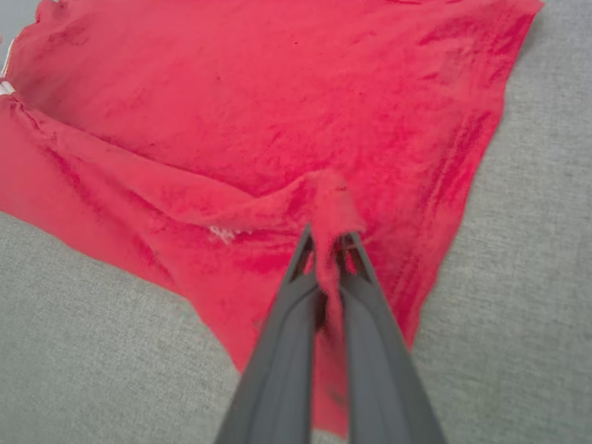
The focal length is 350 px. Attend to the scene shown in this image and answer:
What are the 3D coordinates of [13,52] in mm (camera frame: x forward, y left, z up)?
(333, 268, 161)

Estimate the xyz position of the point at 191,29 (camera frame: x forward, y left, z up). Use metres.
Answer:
(0.271, 0.082, 0.151)

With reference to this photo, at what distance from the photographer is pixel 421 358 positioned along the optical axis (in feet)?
0.470

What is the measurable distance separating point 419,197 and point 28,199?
9.88 inches

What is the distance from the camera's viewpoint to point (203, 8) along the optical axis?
27.9 centimetres

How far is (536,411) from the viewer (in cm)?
12.5

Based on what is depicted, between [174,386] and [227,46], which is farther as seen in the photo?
[227,46]

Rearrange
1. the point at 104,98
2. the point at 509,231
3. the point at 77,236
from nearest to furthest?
the point at 509,231 → the point at 77,236 → the point at 104,98

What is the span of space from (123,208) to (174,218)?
0.137 feet

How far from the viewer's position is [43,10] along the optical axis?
342 millimetres

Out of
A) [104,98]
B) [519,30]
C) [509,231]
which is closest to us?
[509,231]

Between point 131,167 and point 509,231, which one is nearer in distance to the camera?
point 509,231

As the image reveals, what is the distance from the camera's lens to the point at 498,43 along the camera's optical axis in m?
0.174

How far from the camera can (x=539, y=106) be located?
0.529 feet

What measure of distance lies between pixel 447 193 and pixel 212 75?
174 mm

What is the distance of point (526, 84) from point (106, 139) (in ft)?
0.871

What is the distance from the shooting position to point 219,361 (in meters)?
0.174

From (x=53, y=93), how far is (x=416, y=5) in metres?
0.289

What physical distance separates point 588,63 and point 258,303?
20.9 cm

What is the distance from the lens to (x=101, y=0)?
328mm

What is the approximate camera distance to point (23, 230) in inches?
9.90

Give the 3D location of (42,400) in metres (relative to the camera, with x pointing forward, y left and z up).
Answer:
(0.210, 0.147, -0.103)

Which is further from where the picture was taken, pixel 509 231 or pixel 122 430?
pixel 122 430
